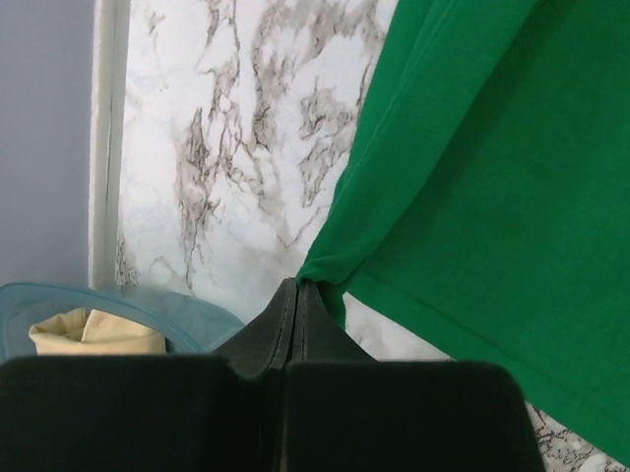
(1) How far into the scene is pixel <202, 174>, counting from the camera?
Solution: 27.4 cm
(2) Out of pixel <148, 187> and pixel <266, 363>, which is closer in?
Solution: pixel <266, 363>
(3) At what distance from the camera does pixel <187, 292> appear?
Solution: 30.8 cm
